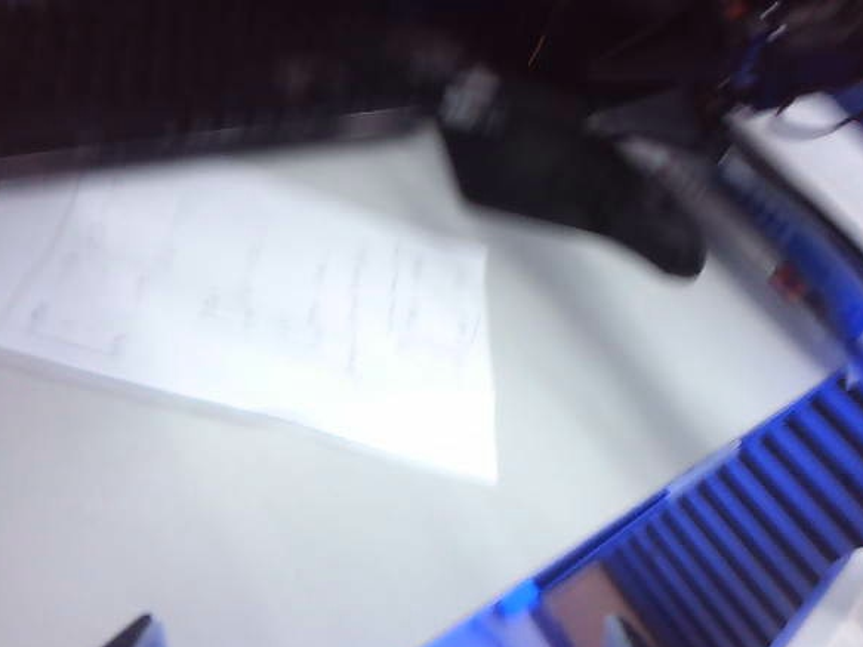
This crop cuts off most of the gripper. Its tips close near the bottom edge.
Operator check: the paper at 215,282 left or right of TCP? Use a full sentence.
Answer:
To center on the paper at 215,282, the arm must translate left.
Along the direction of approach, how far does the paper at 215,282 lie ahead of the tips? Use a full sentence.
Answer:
The approach-axis offset between the TCP and the paper at 215,282 is 0.292 m.
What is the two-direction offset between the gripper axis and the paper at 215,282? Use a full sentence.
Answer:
To center the paper at 215,282 on the tool axis, the gripper moves 0.126 m to the left and 0.070 m down.
